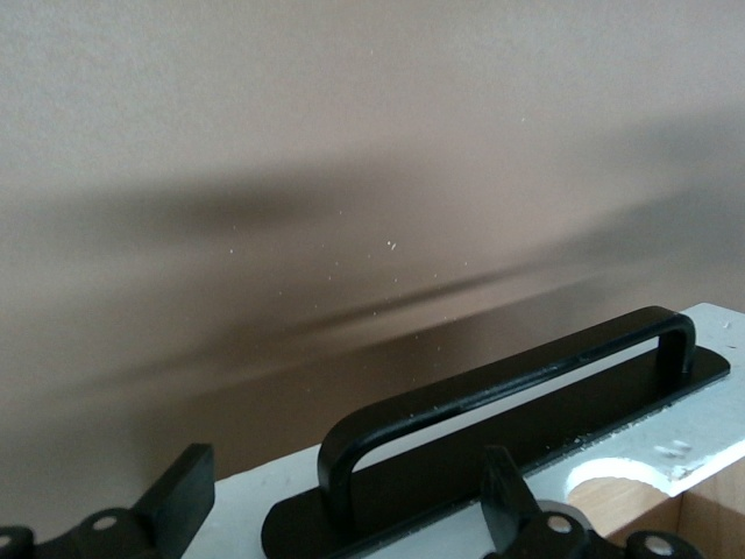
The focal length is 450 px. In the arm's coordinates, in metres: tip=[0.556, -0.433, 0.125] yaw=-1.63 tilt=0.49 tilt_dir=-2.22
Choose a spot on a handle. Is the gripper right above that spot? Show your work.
Handle: at (394, 418)
Spot straight below the gripper: (271, 320)
Error right in the image ≈ 0.012 m
Error up in the image ≈ 0.020 m (as if seen from straight overhead; perspective puts the point's pixel below the landing spot)
Image right, in the arm's axes = (cos(yaw), sin(yaw)) = (cos(-1.63), sin(-1.63)) = (-0.059, -0.998)
Image up, in the arm's axes = (-sin(yaw), cos(yaw)) = (0.998, -0.059)
Move = error right × image right + error up × image up = 0.012 × (-0.059, -0.998) + 0.020 × (0.998, -0.059) = (0.019, -0.013) m
New position = tip + move = (0.556, -0.433) + (0.019, -0.013) = (0.575, -0.446) m
Distance to move = √(0.019² + (-0.013)²) = 0.023 m
Lined up (within 0.02 m)? 0.023 ≥ 0.02, so no
